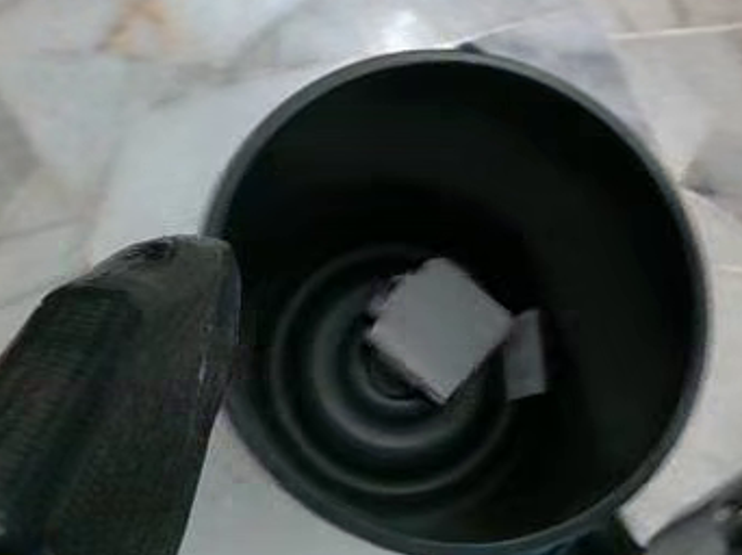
Query: How much jaw opening does the pale grey square trash scrap at x=441, y=328 require?
A) 4 cm B) 10 cm C) 6 cm D) 16 cm
Result: B
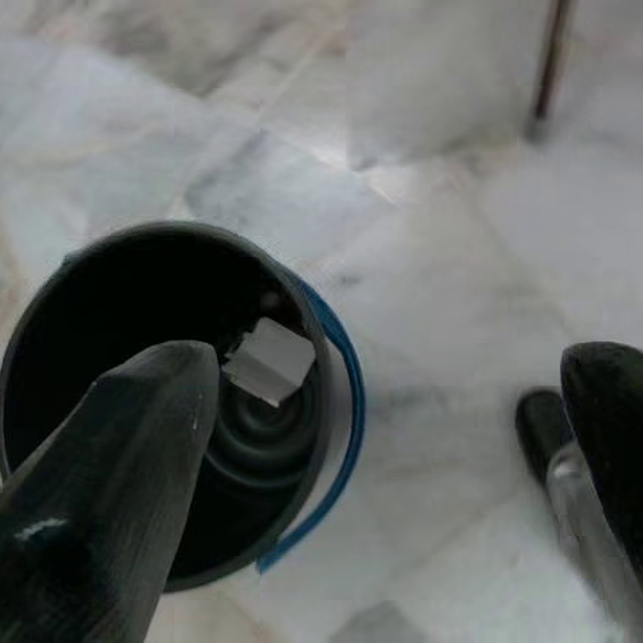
Query: How much jaw opening does the small white scrap at x=271, y=361 require?
A) 20 cm B) 29 cm C) 10 cm D) 14 cm
Result: C
